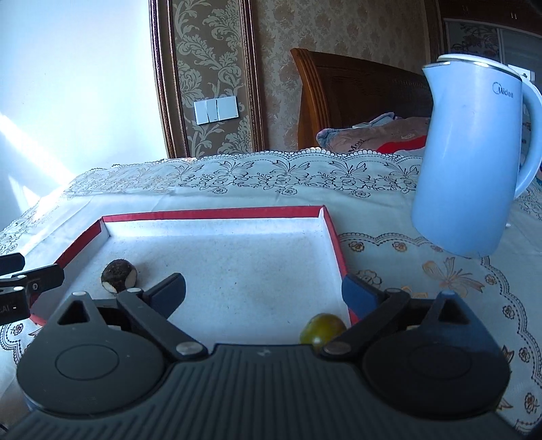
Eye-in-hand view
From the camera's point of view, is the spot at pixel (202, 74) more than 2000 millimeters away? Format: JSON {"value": false}
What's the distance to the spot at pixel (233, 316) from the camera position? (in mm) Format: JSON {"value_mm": 206}
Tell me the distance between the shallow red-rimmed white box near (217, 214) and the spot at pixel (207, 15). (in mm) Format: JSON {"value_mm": 872}
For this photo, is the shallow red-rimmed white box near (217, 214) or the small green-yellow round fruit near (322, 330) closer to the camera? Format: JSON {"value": "small green-yellow round fruit"}
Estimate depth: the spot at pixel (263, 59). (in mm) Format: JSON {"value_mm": 970}
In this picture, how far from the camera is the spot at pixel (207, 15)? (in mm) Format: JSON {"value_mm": 720}
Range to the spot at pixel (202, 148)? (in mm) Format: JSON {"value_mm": 934}
